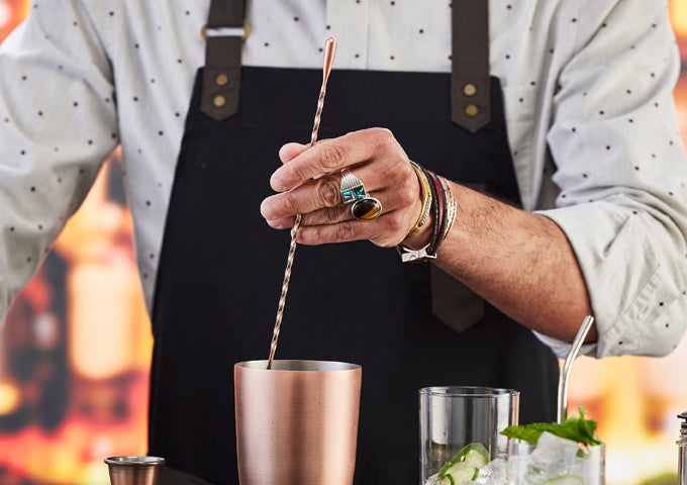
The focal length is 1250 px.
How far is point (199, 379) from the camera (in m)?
1.214
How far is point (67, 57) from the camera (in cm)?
126.2
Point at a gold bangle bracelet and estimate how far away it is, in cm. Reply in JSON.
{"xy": [424, 200], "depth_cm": 99.7}
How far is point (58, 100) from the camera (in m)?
1.256
